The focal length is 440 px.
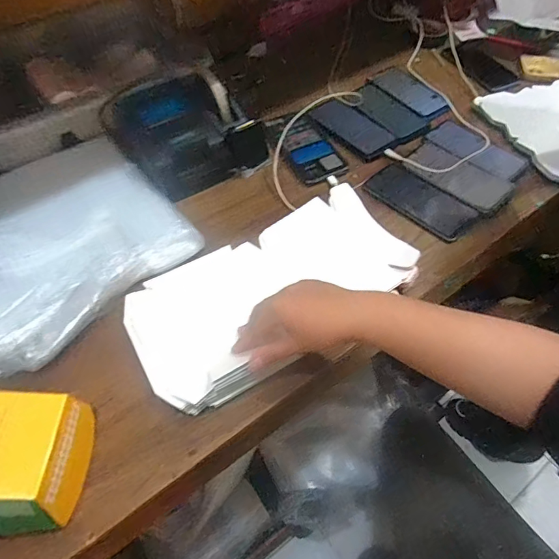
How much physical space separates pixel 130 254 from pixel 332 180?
29.9 centimetres

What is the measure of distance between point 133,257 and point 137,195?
11.4cm

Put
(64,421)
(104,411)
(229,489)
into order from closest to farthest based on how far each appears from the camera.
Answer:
(64,421), (104,411), (229,489)

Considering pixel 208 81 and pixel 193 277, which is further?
pixel 208 81

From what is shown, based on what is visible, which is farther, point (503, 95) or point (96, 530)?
point (503, 95)

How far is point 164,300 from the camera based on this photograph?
538 mm

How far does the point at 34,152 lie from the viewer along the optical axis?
0.68 metres

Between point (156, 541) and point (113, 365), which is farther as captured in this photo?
point (156, 541)

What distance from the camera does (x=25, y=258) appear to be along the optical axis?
58.3 centimetres

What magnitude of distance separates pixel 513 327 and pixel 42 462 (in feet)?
1.32

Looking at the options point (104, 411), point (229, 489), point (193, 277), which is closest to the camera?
point (104, 411)

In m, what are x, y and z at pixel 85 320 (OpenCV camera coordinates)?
(-0.209, 0.048, 0.520)

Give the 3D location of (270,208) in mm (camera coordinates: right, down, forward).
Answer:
(-7, -99, 637)

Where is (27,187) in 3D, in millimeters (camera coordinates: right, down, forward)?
(-328, -120, 650)

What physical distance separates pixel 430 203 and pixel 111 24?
0.62m

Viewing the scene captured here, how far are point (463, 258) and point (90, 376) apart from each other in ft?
1.58

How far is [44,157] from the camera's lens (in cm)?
68.4

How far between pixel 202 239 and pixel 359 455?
51.6cm

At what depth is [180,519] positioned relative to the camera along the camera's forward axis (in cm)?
80.7

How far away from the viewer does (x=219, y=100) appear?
67.8 centimetres

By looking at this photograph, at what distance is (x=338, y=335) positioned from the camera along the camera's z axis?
0.42m

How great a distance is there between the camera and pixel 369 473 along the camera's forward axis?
80.7 centimetres

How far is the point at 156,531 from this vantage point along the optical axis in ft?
2.57
